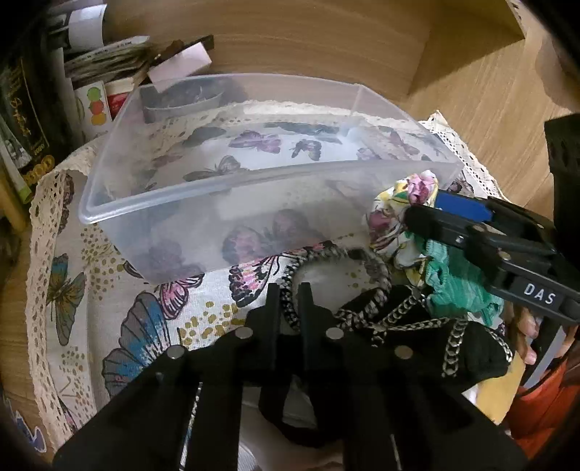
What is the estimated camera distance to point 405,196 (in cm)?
12.4

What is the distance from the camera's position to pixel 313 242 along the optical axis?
0.150m

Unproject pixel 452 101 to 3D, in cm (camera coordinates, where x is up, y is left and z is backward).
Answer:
(26.0, -31.9, -29.2)

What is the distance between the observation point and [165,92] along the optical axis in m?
0.146

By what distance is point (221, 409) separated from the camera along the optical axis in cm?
4.4

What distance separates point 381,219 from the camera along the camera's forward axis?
0.134 meters

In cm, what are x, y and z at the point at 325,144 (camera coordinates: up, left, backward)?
(10.4, -4.1, -24.3)

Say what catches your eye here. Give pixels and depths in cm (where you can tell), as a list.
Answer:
- black-and-white braided band (326, 257)
- clear plastic bin (268, 178)
- butterfly cloth (152, 326): 9.7 cm

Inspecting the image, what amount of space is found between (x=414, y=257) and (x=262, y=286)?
10.1cm

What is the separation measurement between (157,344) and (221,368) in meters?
0.059

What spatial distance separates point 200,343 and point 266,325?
45 millimetres

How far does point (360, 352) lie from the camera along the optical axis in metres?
0.066

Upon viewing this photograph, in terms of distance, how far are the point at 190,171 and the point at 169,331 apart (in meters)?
0.135

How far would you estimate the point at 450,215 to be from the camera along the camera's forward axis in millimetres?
104

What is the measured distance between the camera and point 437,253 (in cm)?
12.0

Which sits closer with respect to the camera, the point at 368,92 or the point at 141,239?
the point at 141,239

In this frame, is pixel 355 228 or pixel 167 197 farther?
pixel 355 228
